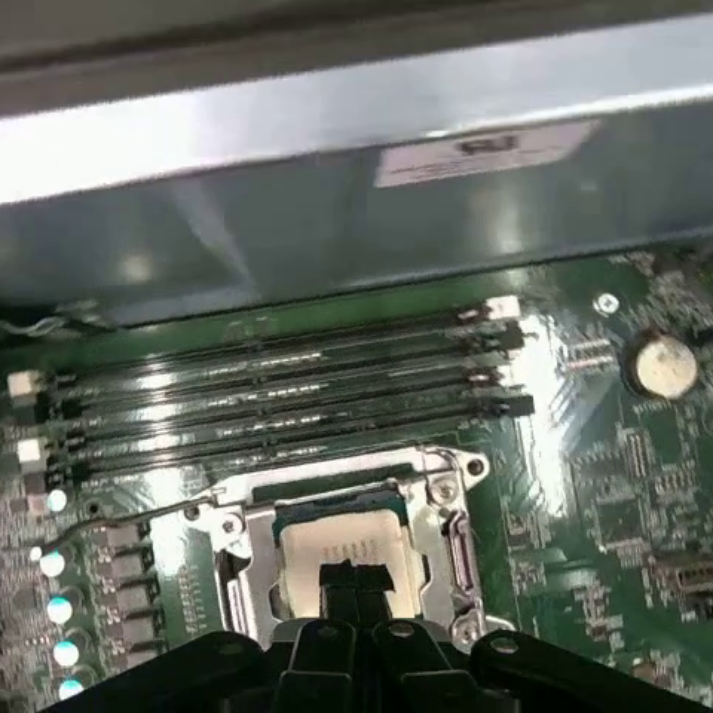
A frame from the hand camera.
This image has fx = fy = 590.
Q: Compute the depth of the round coin cell battery in camera coordinates.
a) 7.5 inches b) 3.9 inches
A: a
Q: How wide does the round coin cell battery measure?
A: 0.9 inches
